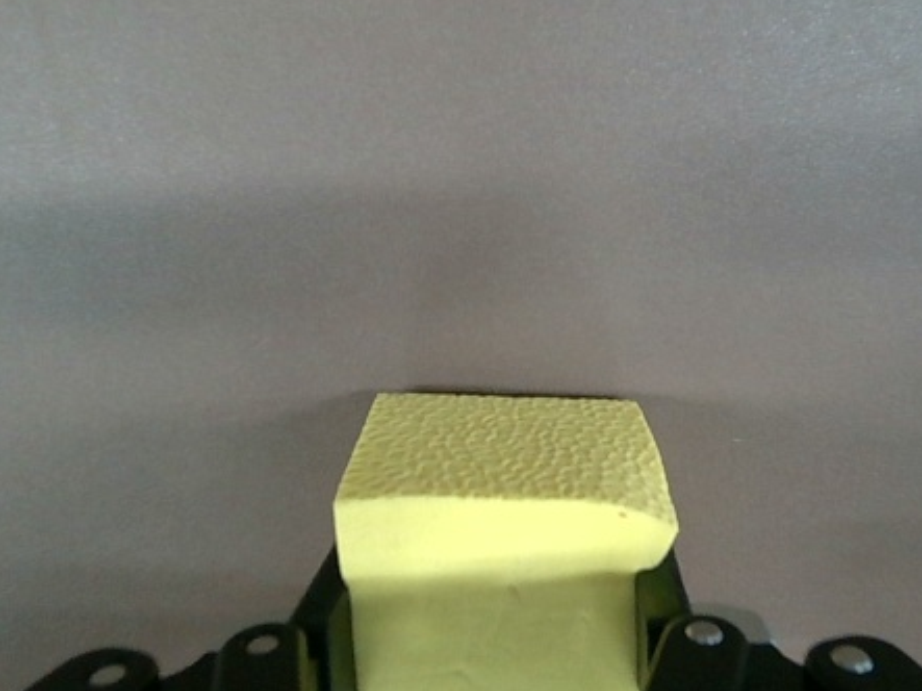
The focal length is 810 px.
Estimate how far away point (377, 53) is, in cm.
18.5
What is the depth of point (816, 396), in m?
0.199
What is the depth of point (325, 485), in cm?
19.7
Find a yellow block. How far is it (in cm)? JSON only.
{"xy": [498, 521], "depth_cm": 13.4}
